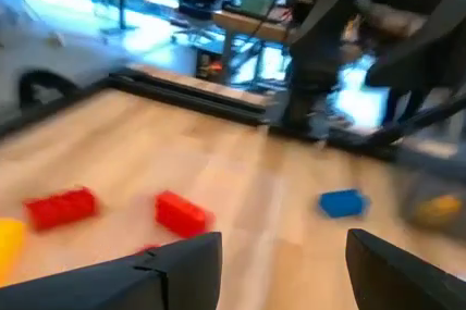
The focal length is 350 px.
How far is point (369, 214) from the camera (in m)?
0.494
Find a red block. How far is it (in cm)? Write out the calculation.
Position in the image: (60, 209)
Opposite edges: (58, 194), (65, 223)
Size in pixels = √((65 − 58)² + (223 − 194)²) = 30 px
Physical size ≈ 3.1 cm
Distance = focal length × physical size / size in pixels = 350 × 3.1 / 30 = 36.2 cm
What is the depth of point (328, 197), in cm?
47.6
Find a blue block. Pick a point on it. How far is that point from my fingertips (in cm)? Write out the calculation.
Where the fingertips would meet: at (284, 246), depth ≈ 11.0 cm
Blue block: at (343, 203), depth ≈ 47.2 cm
Forward = object depth − fingertip depth = 47.2 − 11.0 = 36.2 cm
Right of the fingertips ≈ 11.2 cm
Down from the fingertips ≈ 0.6 cm
Straight-line distance = √(forward² + right² + down²) = √(36.2² + 11.2² + 0.6²) = 37.9 cm
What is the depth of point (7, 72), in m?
2.684
